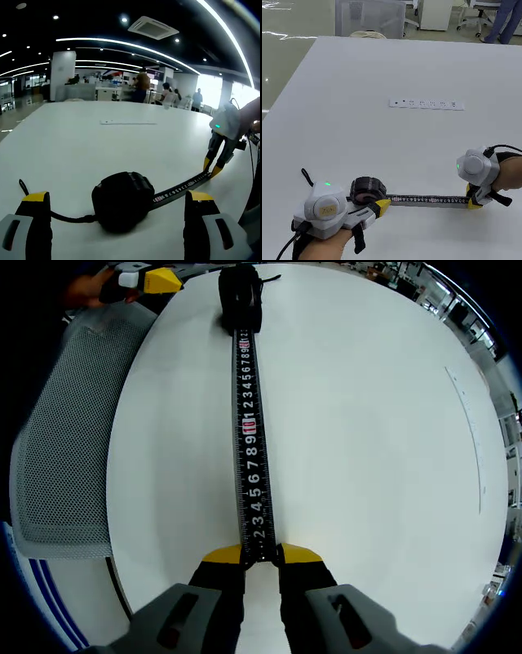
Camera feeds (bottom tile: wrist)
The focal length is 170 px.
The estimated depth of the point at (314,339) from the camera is 16.1 cm.
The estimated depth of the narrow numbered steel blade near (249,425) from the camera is 12.3 cm.
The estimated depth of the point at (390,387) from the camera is 14.7 cm.
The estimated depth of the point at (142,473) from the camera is 14.1 cm.
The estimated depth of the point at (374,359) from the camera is 15.4 cm.
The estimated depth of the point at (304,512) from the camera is 13.0 cm.
